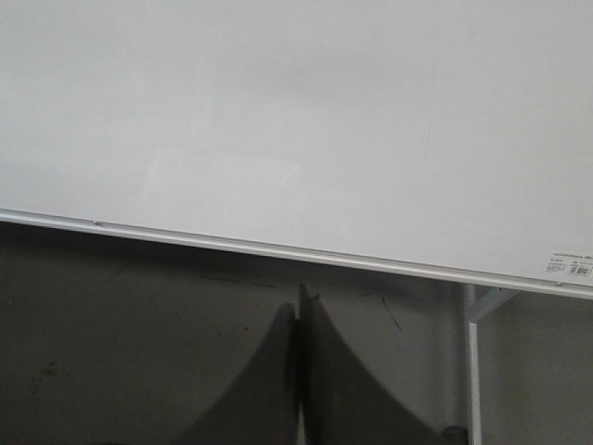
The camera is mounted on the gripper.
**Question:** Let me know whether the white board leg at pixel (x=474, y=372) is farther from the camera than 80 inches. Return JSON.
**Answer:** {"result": false}

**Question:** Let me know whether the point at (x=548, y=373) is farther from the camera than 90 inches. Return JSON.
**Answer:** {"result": false}

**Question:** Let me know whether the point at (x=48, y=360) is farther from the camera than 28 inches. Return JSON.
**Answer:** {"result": true}

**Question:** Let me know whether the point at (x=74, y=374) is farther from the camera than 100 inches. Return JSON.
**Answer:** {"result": false}

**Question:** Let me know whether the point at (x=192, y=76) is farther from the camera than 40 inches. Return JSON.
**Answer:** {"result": false}

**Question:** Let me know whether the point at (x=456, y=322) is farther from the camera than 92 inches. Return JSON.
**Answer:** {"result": false}

